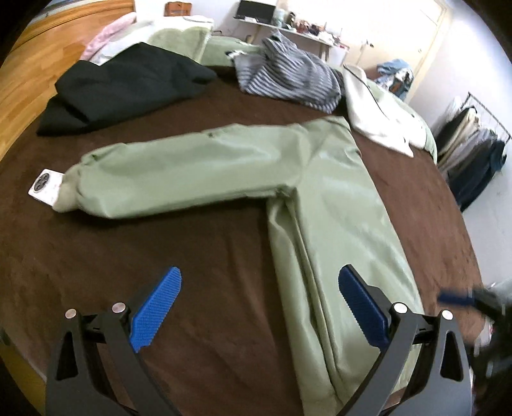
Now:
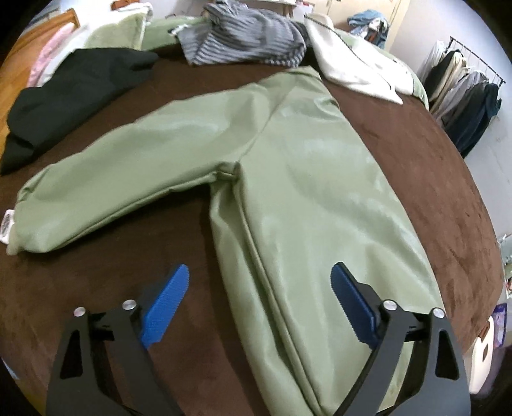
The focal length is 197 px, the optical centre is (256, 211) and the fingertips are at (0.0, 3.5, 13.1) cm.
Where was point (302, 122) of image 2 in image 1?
[333, 165]
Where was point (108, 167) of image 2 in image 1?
[182, 164]
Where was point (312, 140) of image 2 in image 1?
[340, 180]
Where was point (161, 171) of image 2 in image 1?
[231, 180]
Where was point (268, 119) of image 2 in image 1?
[310, 158]
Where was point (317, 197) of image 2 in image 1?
[341, 221]
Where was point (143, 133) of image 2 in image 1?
[218, 146]
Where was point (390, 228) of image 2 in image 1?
[388, 252]
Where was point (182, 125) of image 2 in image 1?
[246, 147]
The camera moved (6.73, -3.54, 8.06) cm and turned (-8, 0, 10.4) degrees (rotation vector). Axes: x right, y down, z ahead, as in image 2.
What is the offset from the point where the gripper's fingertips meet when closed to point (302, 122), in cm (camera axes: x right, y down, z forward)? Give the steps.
Match in image 1: (333, 165)
Lens distortion: too large to triangulate
Depth ≈ 30.3 cm
Right of the camera ≈ 7.7 cm
Down from the camera ≈ -15.1 cm
Offset = (right, down, depth) - fingertips = (7.7, -15.1, 30.3) - (0.0, 3.5, 13.1) = (7.7, -18.6, 17.2) cm
Between the fingers? no
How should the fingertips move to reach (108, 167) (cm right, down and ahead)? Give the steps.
Match in image 1: (182, 164)
Lens distortion: too large to triangulate
Depth ≈ 21.1 cm
Right of the camera ≈ -20.6 cm
Down from the camera ≈ -6.1 cm
Offset = (right, down, depth) - fingertips = (-20.6, -6.1, 21.1) - (0.0, 3.5, 13.1) = (-20.6, -9.6, 8.0) cm
Between the fingers? no
